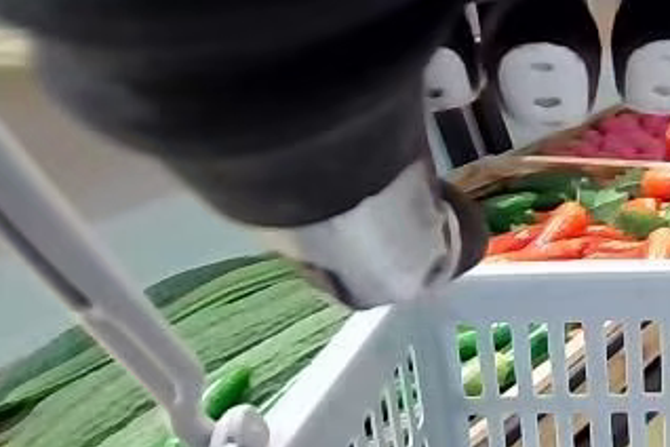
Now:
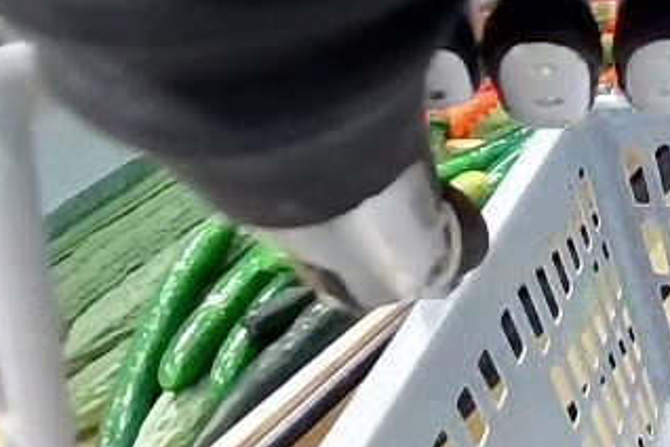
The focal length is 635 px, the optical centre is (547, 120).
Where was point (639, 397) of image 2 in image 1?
out of view
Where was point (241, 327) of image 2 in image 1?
out of view
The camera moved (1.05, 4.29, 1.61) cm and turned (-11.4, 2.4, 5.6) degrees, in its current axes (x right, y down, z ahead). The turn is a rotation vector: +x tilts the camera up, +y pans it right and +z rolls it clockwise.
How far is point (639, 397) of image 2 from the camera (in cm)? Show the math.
Same point in image 1: out of view, so can't triangulate
Depth ≈ 32.6 cm
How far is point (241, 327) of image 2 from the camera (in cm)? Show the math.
Same point in image 1: out of view, so can't triangulate
Depth ≈ 39.9 cm
